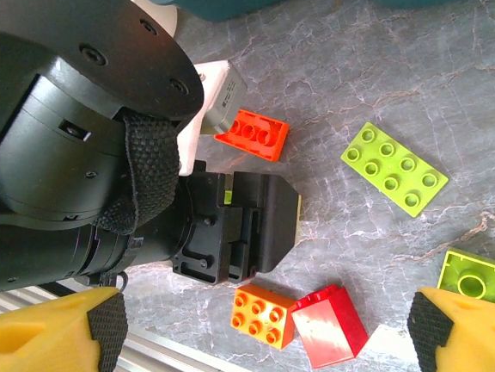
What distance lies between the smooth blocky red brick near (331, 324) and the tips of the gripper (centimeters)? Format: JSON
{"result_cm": 14.0}

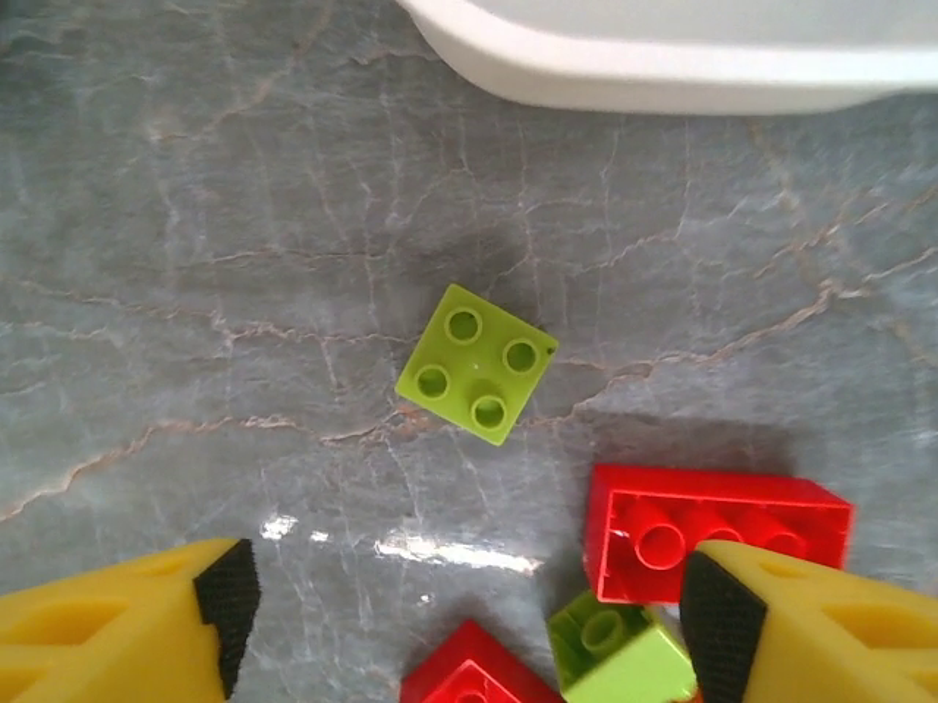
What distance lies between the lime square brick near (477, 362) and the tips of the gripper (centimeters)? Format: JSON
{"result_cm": 6.1}

